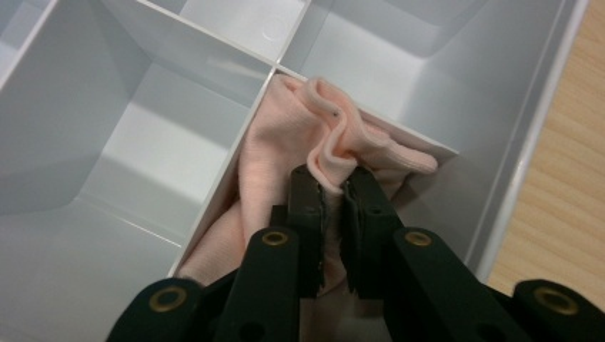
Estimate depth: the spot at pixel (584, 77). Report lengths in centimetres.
roughly 16.3 centimetres

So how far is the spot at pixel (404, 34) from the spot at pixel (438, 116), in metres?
roughly 0.058 metres

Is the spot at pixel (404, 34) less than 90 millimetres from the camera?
no

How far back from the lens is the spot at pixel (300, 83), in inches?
roughly 3.2 inches

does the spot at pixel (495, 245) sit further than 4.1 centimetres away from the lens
yes

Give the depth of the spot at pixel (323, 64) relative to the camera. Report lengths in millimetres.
roughly 147 millimetres

